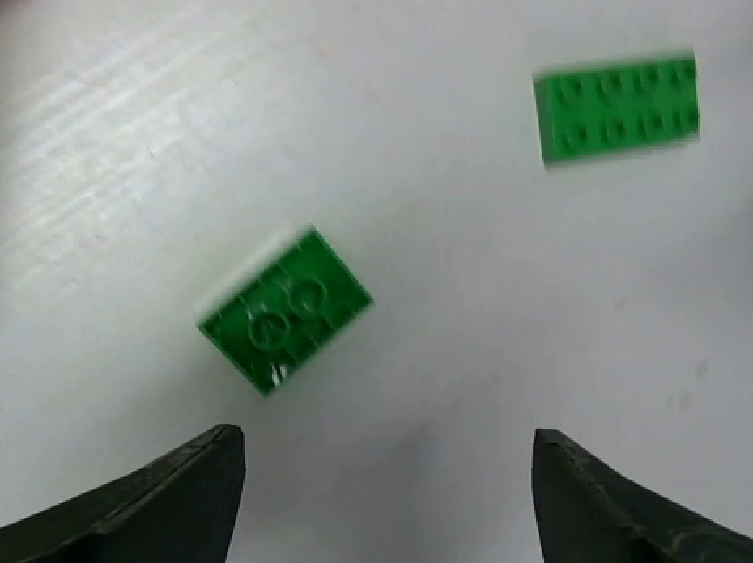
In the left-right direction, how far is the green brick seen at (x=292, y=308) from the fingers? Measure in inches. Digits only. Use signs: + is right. -1.2
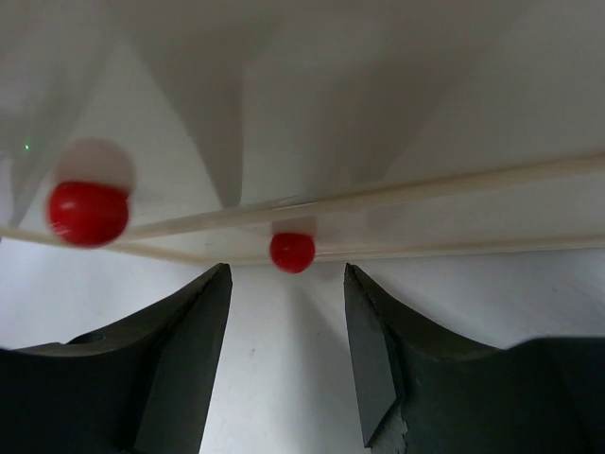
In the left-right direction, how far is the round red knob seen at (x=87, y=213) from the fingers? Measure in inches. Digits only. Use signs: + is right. -1.8
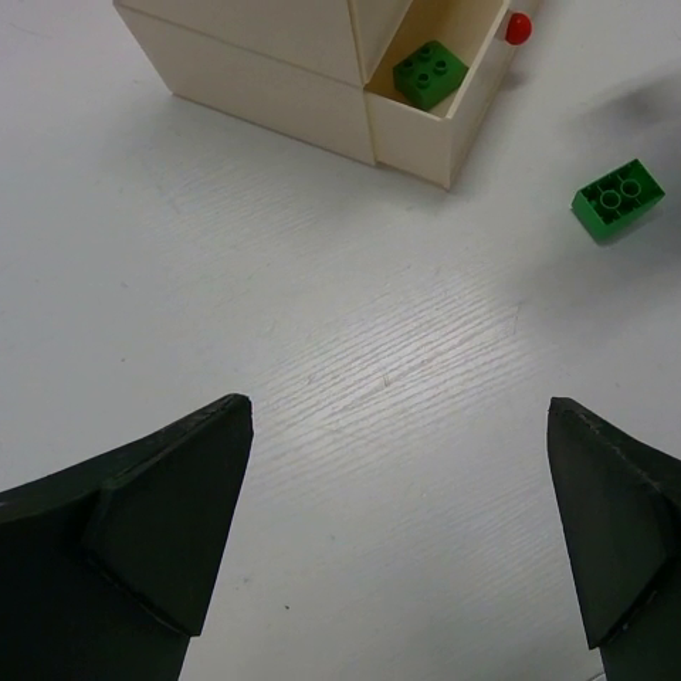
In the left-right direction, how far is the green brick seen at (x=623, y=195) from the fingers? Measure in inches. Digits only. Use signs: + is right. 5.4
